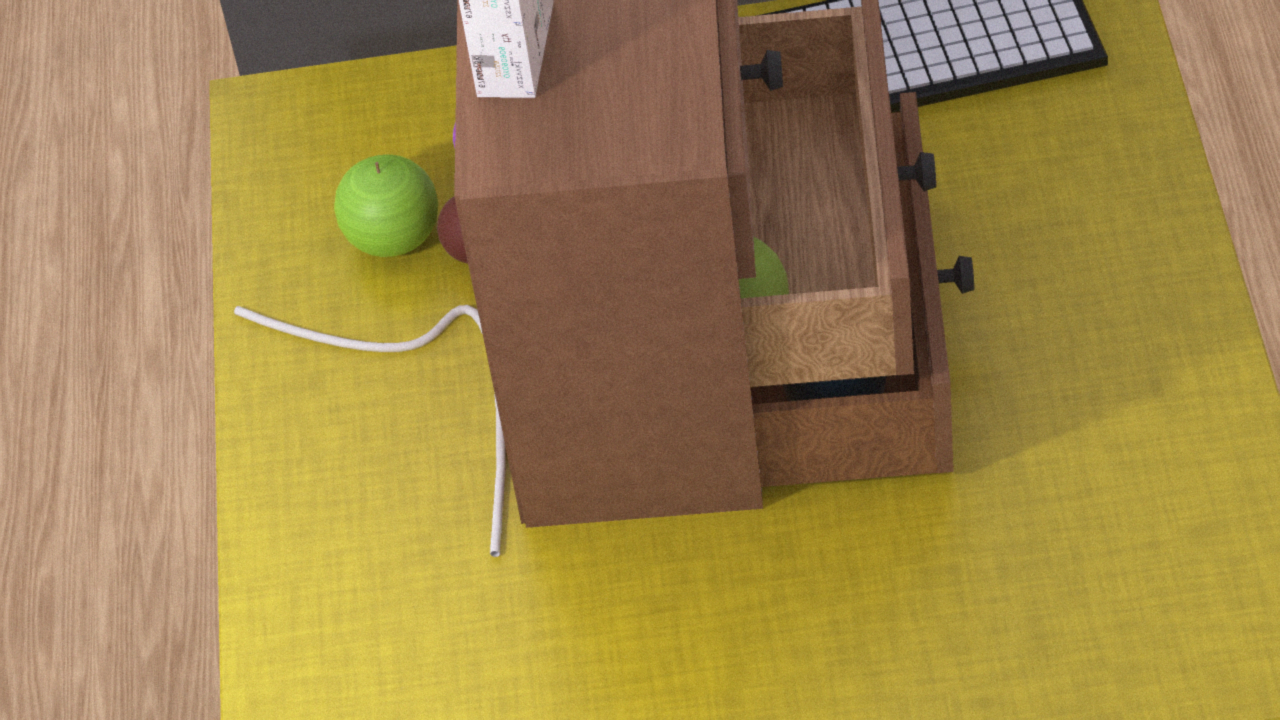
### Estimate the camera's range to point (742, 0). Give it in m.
Approx. 2.89 m.

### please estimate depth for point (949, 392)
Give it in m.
Approx. 2.18 m.

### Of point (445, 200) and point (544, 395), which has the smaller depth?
Point (544, 395).

